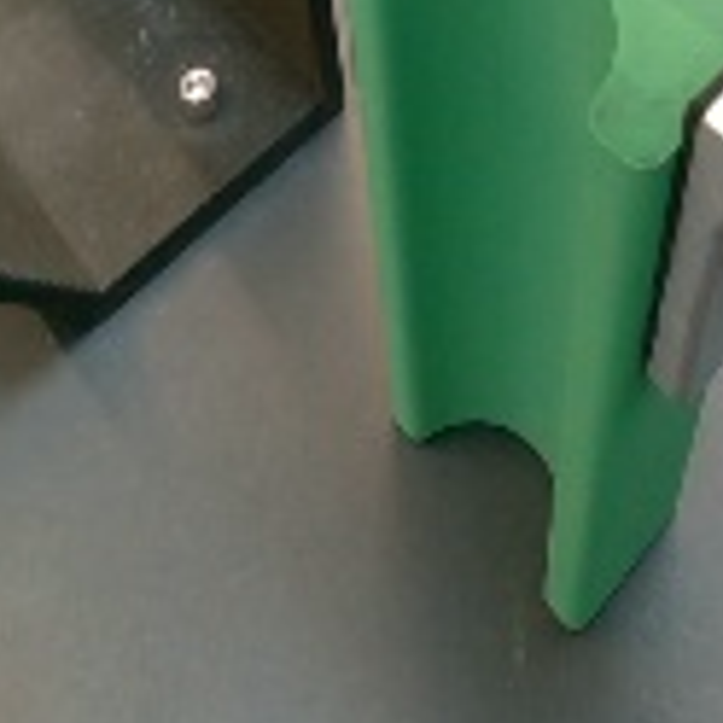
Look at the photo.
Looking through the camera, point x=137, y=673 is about 0.194 m away.
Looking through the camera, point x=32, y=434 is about 0.223 m away.
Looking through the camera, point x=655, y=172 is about 0.107 m away.
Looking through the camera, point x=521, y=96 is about 0.153 m away.
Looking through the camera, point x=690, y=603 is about 0.185 m away.
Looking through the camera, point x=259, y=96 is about 0.254 m away.
